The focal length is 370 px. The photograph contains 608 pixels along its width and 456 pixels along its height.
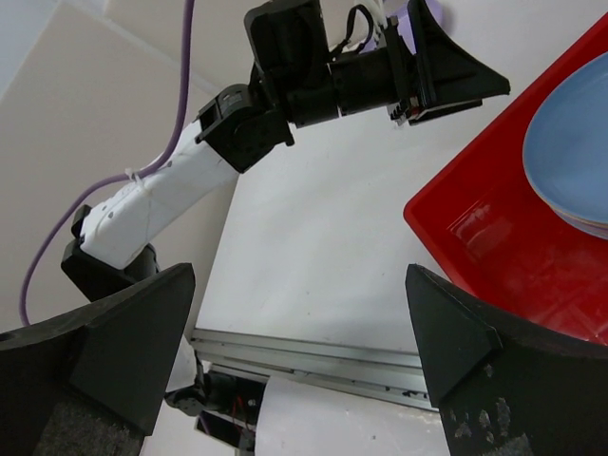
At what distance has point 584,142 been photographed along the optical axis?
0.370 meters

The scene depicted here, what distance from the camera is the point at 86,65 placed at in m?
0.912

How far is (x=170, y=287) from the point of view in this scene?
12.6 centimetres

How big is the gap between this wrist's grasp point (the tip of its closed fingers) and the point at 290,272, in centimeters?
59.0

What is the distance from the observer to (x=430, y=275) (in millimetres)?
125

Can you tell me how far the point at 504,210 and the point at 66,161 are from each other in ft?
2.955

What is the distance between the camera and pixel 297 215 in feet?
2.586

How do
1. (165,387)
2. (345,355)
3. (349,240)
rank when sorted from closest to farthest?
(165,387) < (345,355) < (349,240)

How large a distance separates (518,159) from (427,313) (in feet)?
1.319

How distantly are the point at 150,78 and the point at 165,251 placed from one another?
1.573 ft

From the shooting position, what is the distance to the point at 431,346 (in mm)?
117

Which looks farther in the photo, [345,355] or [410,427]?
[345,355]

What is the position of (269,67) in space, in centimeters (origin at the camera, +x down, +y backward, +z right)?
(-14.4, -34.0, -3.9)

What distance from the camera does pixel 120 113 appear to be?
3.109ft

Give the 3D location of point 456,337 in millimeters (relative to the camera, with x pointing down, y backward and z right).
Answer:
(30, -97, 38)

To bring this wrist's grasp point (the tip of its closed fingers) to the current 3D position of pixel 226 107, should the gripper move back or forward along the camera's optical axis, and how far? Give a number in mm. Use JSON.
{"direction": "forward", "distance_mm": 206}

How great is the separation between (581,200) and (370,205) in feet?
1.089

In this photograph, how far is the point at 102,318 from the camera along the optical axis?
0.088 m

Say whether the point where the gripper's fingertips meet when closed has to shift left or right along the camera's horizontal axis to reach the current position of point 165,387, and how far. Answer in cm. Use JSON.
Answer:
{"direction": "left", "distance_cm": 4.3}

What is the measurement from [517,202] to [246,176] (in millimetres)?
736

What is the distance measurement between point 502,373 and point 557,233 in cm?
41.2

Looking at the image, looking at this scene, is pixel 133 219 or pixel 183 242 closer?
pixel 133 219

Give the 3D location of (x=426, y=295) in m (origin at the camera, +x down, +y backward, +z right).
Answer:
(0.023, -0.123, 0.038)

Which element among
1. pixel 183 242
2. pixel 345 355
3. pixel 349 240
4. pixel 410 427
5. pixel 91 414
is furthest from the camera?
pixel 183 242

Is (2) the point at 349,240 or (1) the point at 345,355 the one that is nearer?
(1) the point at 345,355

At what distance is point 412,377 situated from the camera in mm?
476

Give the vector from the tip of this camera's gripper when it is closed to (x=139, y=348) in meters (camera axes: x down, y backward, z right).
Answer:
(0.016, 0.045, -0.043)
